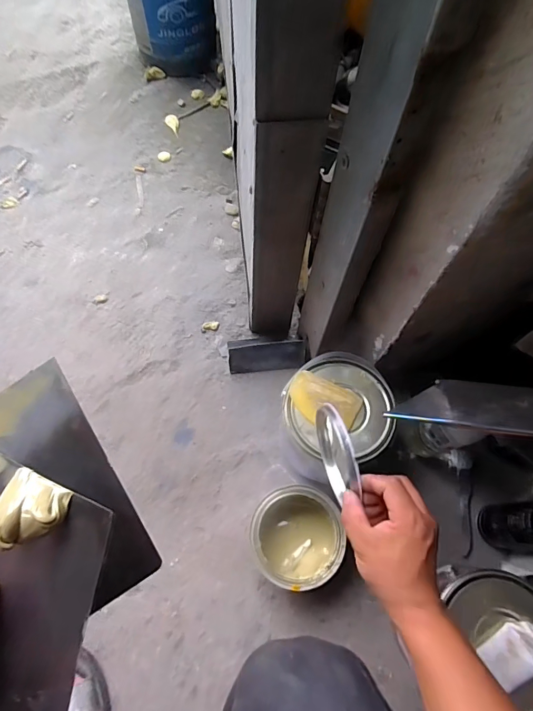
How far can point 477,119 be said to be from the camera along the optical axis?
0.328 meters

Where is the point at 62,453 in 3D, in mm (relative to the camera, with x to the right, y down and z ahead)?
(-117, 57, 237)

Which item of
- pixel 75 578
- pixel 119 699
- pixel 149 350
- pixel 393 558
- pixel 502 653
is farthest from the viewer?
pixel 149 350

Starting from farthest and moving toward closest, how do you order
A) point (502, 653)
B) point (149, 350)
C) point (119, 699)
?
point (149, 350) → point (119, 699) → point (502, 653)

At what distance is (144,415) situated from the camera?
740mm

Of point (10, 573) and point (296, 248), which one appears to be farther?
point (296, 248)

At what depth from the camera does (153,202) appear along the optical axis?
1.090 meters

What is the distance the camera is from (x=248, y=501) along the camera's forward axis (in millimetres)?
686

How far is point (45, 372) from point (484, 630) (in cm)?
53.5

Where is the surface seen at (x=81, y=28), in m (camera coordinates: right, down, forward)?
(-0.682, -1.206, 1.519)

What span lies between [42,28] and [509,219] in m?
1.871

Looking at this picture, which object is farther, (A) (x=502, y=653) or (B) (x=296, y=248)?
(B) (x=296, y=248)

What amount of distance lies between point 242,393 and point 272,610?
1.143 ft

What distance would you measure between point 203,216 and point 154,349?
1.446 ft

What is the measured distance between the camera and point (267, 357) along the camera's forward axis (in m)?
0.770

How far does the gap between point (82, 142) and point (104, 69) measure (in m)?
0.372

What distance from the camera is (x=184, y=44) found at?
4.293 feet

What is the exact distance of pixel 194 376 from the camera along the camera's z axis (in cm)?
76.5

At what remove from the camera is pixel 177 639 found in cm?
60.3

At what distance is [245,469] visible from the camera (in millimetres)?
706

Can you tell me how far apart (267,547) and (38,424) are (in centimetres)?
48.2

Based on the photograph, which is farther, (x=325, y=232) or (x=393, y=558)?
(x=325, y=232)

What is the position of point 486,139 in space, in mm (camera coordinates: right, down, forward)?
(174, -170, 325)
